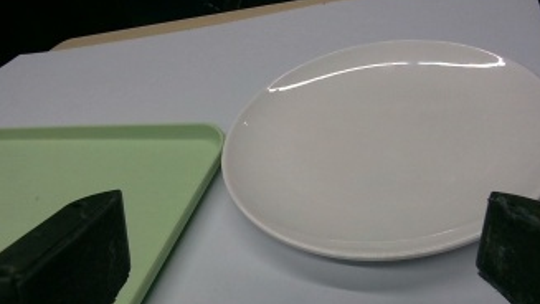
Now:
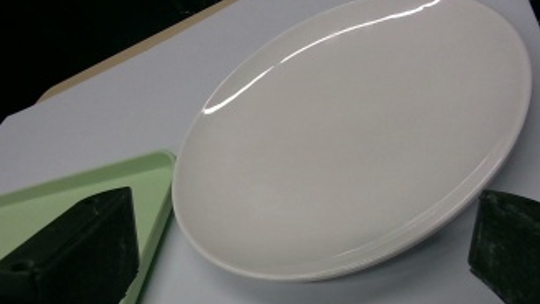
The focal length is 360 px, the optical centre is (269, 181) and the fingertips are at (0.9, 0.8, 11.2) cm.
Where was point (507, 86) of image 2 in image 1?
out of view
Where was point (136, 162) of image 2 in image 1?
[175, 129]
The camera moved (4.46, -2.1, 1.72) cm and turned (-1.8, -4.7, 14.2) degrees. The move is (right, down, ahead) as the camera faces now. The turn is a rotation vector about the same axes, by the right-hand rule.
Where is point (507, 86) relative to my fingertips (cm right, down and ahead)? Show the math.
In image 1: out of view, so can't triangulate
Depth ~ 15.7 cm
Right of the camera = (x - centre x) * depth / focal length = (507 - 269) * 15.7 / 360 = 10.4 cm
Down from the camera = (y - centre y) * depth / focal length = (86 - 181) * 15.7 / 360 = -4.1 cm
From the fingertips = (right, down, depth) - fingertips = (10.4, -4.1, 15.7) - (0.9, 0.8, 11.2) = (9.5, -4.9, 4.5) cm
Between the fingers? no
